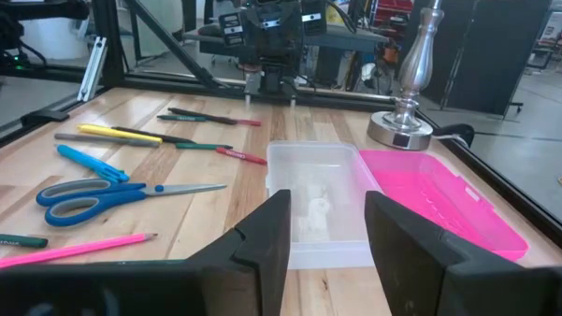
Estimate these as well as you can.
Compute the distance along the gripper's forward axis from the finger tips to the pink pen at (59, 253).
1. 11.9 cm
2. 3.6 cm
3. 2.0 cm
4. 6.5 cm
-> 1
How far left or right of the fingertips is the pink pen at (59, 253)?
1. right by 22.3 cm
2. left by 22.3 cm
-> 2
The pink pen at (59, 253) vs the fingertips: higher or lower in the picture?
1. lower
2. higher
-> 1
